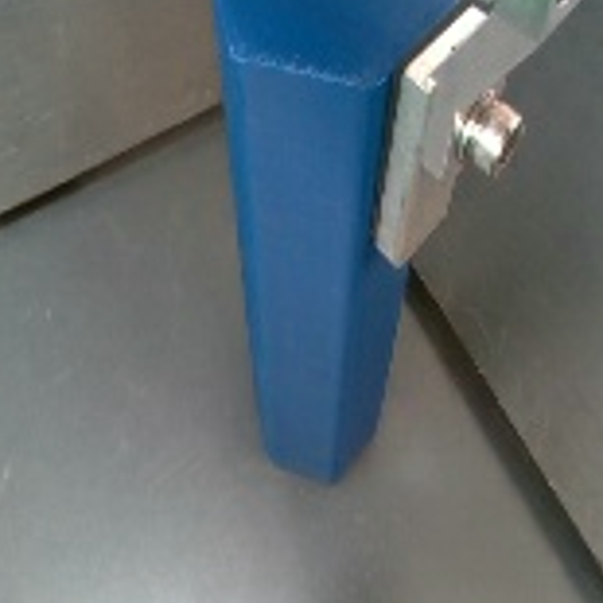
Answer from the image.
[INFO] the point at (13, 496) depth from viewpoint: 9 inches.
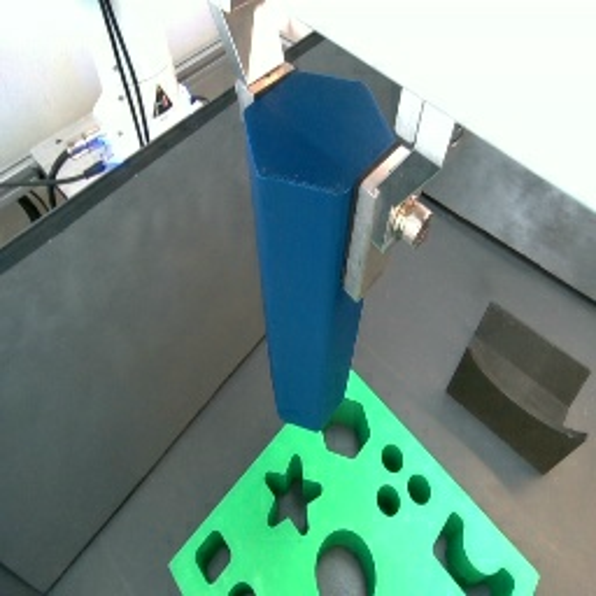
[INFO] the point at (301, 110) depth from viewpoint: 5 inches.
